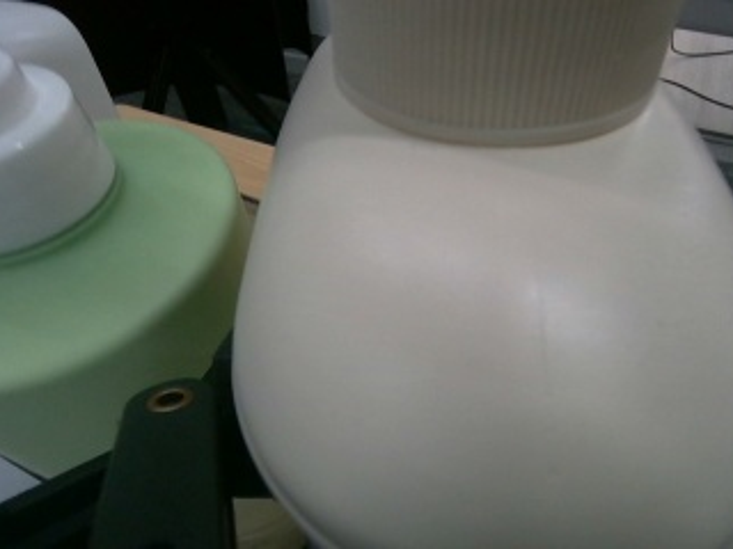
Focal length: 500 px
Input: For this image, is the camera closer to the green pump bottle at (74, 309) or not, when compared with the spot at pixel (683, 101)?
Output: Yes
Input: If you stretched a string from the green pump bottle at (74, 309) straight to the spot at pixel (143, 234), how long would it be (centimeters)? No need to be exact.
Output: About 2 centimeters
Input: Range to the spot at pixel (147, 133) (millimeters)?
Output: About 127 millimeters
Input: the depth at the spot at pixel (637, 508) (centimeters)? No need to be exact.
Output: About 5 centimeters
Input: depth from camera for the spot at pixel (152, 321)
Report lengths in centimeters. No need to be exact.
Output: About 10 centimeters
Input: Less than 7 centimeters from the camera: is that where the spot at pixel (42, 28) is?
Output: No
